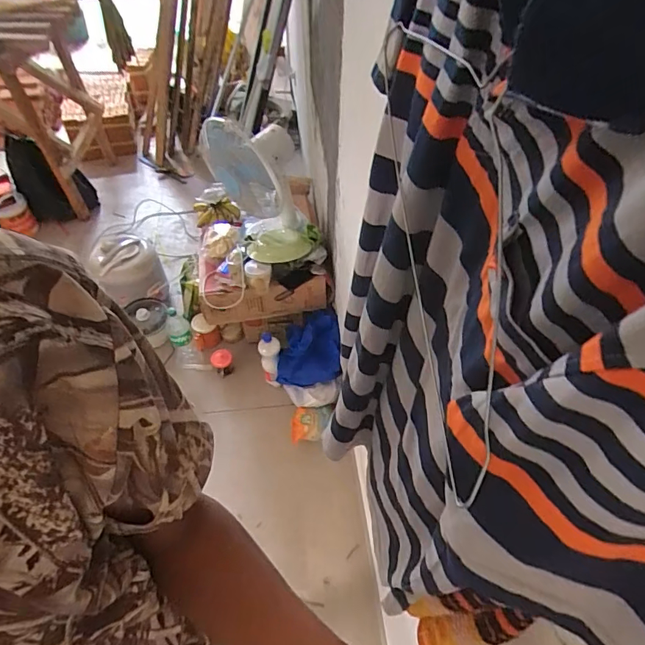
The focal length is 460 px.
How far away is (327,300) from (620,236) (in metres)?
1.40

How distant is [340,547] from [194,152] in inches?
86.38

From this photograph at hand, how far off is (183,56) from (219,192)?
1276 mm

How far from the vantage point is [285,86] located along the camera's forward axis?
259.3 cm

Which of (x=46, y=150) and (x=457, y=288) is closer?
(x=457, y=288)

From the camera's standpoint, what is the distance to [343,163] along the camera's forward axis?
3.954ft

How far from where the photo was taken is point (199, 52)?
2.52m

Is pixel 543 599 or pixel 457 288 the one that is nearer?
pixel 543 599

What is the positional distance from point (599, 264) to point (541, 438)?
75 mm

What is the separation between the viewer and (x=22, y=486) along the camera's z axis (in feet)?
0.65

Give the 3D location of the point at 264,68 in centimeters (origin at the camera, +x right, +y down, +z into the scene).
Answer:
(-21.9, -96.5, 175.2)

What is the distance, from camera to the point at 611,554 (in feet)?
0.62

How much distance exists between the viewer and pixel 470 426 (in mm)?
236

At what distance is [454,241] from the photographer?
33.0 cm

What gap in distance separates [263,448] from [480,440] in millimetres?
1431

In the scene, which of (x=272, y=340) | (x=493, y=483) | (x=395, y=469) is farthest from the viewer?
(x=272, y=340)

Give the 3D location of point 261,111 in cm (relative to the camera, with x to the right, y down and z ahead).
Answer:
(-34.8, -120.1, 262.1)

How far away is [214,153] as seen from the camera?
1324 mm

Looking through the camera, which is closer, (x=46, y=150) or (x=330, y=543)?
(x=330, y=543)

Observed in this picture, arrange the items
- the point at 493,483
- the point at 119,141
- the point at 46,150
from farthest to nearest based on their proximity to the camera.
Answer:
the point at 119,141 → the point at 46,150 → the point at 493,483

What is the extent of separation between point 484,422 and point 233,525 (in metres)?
0.27

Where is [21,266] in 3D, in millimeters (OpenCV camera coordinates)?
(-124, -23, 190)

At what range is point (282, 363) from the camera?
1.58 metres
